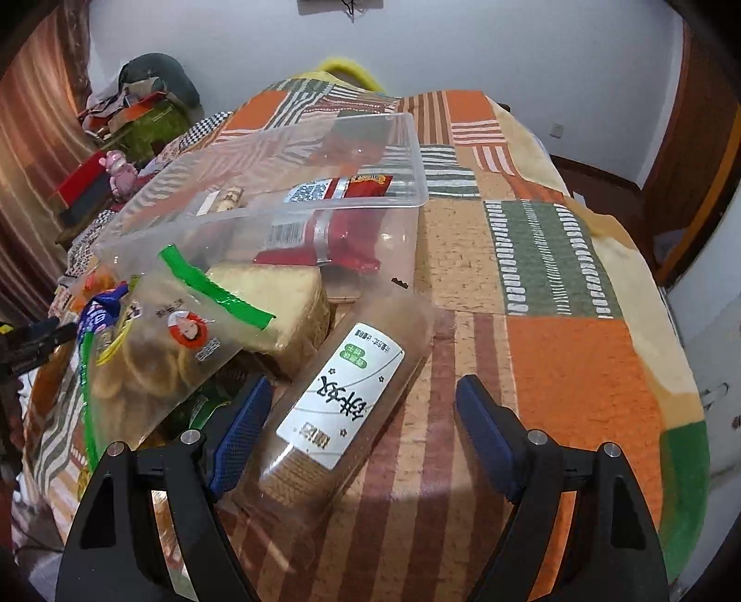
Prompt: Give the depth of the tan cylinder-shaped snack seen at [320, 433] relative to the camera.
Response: approx. 9.5 cm

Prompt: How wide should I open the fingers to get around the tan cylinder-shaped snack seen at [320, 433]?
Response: approx. 4.0 cm

